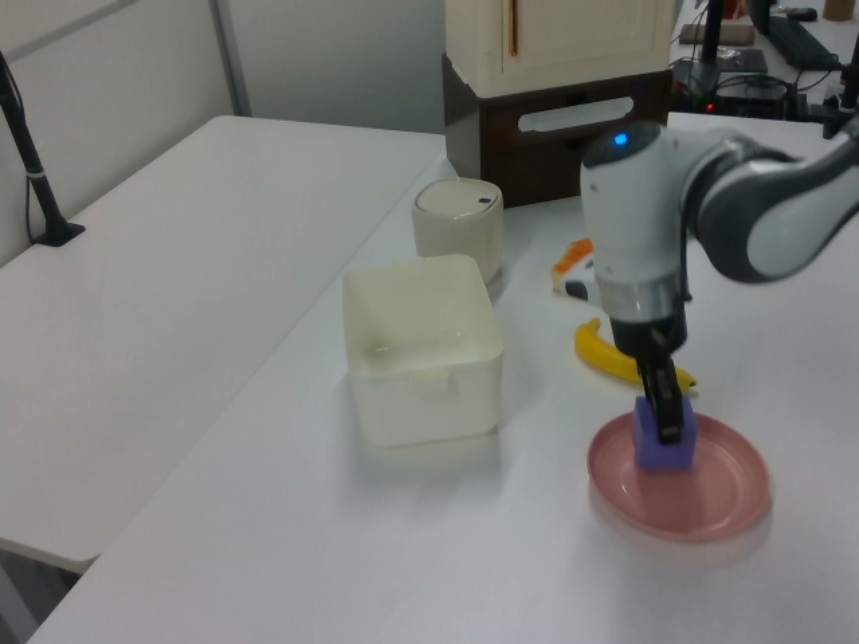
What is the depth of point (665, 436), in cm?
88.5
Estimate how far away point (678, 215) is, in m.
0.755
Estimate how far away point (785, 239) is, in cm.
65.6
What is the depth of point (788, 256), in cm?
66.5
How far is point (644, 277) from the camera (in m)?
0.766
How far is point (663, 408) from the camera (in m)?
0.826
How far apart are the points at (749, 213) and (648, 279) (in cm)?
13.3
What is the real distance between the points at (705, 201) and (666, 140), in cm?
6.6
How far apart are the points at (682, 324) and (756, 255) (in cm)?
16.6
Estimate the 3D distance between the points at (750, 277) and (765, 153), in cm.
11.6
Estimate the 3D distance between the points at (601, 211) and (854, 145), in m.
0.206
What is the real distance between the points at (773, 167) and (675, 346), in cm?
21.5
